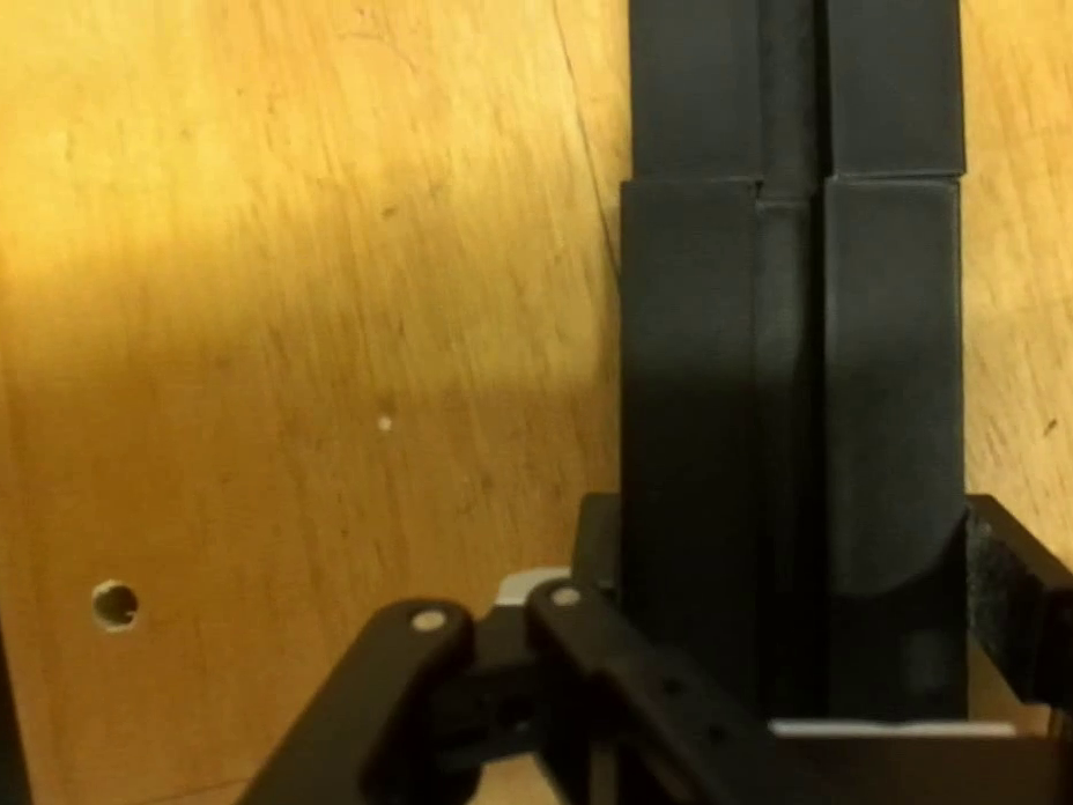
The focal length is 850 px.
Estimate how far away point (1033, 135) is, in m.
0.175
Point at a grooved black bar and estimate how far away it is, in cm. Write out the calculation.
Pixel: (692, 455)
Edges: (622, 443), (756, 443)
Span in pixels = 756 - 622 = 134 px
Physical span: about 2.4 cm
Distance = focal length * physical span / span in pixels = 850 * 2.4 / 134 = 15.2 cm
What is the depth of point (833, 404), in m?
0.154
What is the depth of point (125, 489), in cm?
17.9
